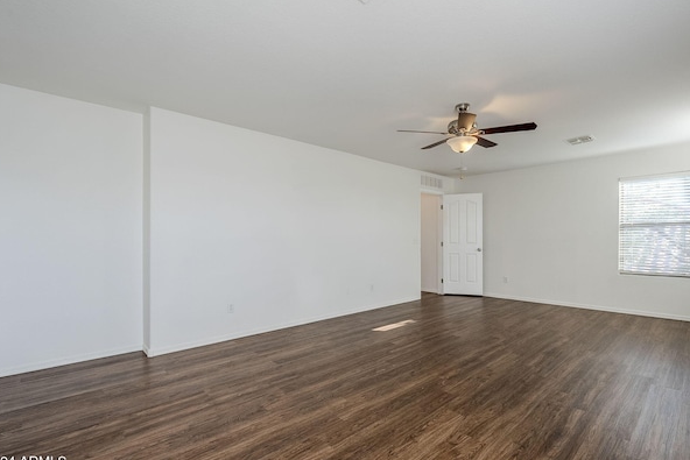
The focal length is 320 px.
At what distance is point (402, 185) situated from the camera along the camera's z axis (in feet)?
20.9

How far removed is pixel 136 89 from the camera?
3.14 meters

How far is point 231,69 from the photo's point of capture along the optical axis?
273cm

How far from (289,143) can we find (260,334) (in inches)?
107

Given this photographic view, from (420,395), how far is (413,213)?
4384 mm

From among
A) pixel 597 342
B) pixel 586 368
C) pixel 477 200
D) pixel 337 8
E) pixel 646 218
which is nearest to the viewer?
pixel 337 8

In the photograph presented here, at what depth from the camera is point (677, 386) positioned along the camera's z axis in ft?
8.71

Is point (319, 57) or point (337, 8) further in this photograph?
point (319, 57)

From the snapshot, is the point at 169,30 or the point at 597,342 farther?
the point at 597,342

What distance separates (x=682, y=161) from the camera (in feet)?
15.5

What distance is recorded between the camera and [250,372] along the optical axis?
10.1 ft

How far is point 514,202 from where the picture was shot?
652 centimetres

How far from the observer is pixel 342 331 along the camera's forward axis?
173 inches

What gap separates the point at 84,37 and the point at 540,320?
6134 millimetres

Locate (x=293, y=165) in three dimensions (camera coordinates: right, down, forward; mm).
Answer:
(-757, -944, 4740)

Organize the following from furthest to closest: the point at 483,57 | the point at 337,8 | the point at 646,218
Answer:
the point at 646,218
the point at 483,57
the point at 337,8

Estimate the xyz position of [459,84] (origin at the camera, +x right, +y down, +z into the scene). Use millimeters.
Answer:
(1042, -1314, 2856)

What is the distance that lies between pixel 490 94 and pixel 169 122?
11.3ft

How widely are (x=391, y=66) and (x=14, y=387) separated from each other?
13.9 ft

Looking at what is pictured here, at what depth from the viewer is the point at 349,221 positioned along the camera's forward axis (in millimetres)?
5438

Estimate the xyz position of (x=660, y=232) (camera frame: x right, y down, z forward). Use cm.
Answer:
(508, 4, 493)

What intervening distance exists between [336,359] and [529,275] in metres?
4.85

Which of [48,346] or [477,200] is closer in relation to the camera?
[48,346]
